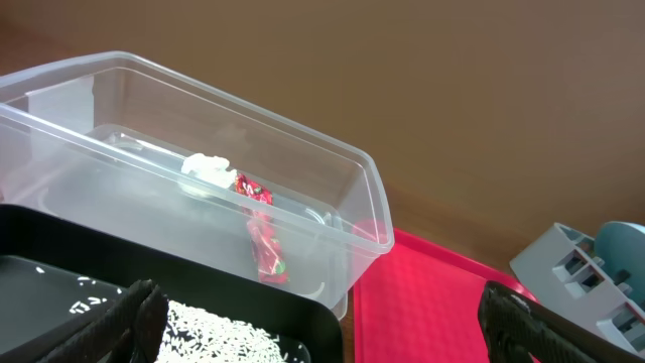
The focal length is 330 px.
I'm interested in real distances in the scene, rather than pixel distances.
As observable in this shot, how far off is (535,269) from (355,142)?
1.191 feet

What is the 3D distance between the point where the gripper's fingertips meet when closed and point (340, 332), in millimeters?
175

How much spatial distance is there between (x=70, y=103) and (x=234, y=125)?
15.7 centimetres

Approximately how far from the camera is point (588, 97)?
0.559m

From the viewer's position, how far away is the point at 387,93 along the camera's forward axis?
56.7 centimetres

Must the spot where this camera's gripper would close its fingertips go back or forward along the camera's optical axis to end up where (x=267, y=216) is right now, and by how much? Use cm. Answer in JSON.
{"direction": "forward", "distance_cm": 14.1}

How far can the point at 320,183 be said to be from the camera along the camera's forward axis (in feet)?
1.402

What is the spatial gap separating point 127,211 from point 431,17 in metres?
0.496

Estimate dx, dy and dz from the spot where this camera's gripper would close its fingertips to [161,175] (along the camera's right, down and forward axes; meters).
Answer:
(-0.110, -0.038, 0.128)

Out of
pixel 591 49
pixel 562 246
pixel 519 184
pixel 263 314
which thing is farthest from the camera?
pixel 519 184

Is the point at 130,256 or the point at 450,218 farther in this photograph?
the point at 450,218

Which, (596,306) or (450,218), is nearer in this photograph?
(596,306)

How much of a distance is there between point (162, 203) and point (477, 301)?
0.397 m

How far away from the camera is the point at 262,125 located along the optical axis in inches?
15.30

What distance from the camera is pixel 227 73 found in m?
0.561

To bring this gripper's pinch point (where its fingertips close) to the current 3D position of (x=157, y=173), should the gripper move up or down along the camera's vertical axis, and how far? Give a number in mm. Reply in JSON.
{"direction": "up", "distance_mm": 40}

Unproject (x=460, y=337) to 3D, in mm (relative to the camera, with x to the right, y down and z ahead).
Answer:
(151, 171, 360)

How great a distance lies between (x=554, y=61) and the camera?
53.2 centimetres

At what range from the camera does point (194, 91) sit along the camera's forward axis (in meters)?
0.371

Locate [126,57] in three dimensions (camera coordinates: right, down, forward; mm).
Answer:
(-213, -134, 350)

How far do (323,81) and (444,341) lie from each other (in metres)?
0.425

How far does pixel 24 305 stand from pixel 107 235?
61 mm

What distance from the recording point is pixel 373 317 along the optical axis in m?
0.332

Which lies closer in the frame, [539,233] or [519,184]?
[519,184]

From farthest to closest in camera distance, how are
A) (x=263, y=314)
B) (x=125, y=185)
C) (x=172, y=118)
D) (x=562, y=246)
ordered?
(x=562, y=246), (x=172, y=118), (x=263, y=314), (x=125, y=185)

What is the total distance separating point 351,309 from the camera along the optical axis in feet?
1.079

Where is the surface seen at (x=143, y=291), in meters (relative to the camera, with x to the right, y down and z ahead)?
(-0.047, 0.029, 0.085)
